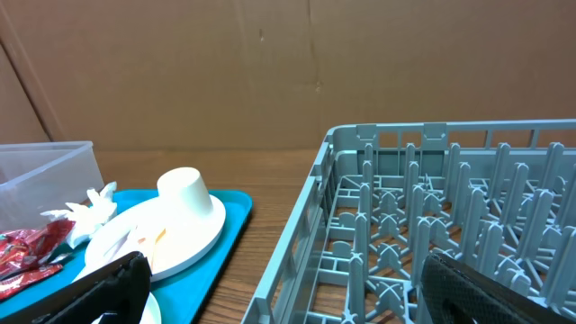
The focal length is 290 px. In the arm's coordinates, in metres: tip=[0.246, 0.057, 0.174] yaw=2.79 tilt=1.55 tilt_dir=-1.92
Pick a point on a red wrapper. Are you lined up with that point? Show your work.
Red wrapper: pixel (29, 246)
Where the gripper would land if lowered straight down: below the picture
Offset right in the picture ~ -0.356 m
Offset up in the picture ~ 0.218 m
Picture right, in the arm's axes = (cos(yaw), sin(yaw)) = (cos(2.79), sin(2.79)) = (-0.939, 0.344)
Picture up, in the arm's axes = (-sin(yaw), cos(yaw)) = (-0.344, -0.939)
Move = offset right * picture right + offset up * picture up = -0.356 * (-0.939, 0.344) + 0.218 * (-0.344, -0.939) = (0.259, -0.327) m
New position = tip + move = (0.246, 0.057) + (0.259, -0.327) = (0.505, -0.270) m
Length of the move = sqrt(0.259**2 + (-0.327)**2) = 0.417 m
Lined up (within 0.02 m)? 0.417 >= 0.02, so no
